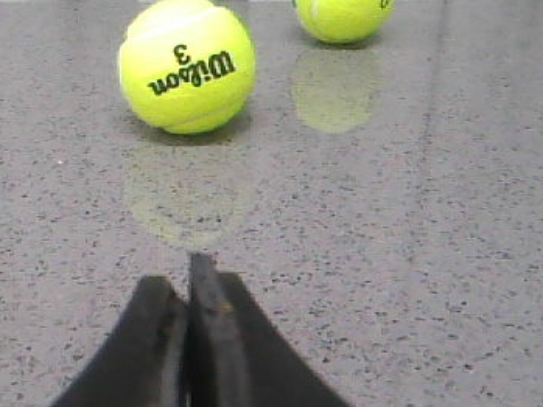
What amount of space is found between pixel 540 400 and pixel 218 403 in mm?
163

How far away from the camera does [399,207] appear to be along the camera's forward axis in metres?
0.324

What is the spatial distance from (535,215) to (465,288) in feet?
0.213

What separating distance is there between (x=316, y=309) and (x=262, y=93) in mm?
209

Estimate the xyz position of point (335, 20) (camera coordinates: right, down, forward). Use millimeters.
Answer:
(42, -120, 500)

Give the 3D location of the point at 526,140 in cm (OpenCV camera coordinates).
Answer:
(12.2, -3.1, 38.7)

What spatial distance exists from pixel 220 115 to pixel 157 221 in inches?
3.20

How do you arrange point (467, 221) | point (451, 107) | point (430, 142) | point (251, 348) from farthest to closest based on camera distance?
point (451, 107)
point (430, 142)
point (467, 221)
point (251, 348)

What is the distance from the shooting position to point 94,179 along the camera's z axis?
1.122 feet

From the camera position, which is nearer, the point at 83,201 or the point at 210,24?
the point at 83,201

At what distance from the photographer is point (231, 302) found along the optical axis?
4.25 inches

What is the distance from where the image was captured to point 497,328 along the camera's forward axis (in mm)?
255

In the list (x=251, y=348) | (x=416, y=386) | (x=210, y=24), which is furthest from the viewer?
(x=210, y=24)

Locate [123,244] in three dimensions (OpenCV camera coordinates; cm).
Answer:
(-5.7, 1.6, 29.3)

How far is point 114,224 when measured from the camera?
1.004ft

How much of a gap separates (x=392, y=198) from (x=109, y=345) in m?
0.245

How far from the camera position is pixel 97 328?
0.247 m

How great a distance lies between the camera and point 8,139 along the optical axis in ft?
1.253

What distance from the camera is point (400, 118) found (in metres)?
0.410

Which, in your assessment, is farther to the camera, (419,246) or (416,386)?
(419,246)

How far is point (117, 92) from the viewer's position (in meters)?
0.442

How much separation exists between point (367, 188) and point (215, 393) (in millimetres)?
254

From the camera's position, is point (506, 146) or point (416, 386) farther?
point (506, 146)
